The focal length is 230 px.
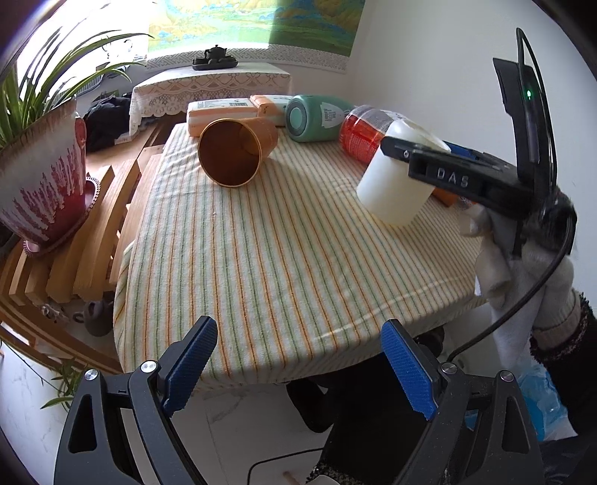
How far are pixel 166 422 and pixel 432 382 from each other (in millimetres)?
87

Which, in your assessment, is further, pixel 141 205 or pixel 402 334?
pixel 141 205

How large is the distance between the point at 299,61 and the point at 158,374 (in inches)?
72.97

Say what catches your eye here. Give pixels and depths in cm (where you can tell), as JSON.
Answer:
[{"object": "potted plant", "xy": [41, 179]}, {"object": "green can", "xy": [317, 118], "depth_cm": 28.2}, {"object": "orange cup", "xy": [235, 149], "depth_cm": 25.2}]

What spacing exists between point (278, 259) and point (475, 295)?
0.746 feet

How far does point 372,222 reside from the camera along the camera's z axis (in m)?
0.234

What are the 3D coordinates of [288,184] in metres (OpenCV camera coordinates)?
(-0.012, -0.078, 0.250)

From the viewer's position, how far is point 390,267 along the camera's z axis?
200mm

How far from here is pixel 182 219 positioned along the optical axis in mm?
192

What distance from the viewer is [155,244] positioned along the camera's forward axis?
0.556 ft

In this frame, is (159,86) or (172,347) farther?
(159,86)

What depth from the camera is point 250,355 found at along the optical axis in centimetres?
13.3

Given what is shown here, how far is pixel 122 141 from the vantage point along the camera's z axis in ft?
2.739

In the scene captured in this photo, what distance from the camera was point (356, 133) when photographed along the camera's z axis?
0.275 m

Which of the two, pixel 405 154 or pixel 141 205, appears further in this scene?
pixel 141 205

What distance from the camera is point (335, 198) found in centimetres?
25.0

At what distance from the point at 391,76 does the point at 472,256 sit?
4.826 feet

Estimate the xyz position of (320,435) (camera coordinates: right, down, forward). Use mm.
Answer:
(78, 667, 651)
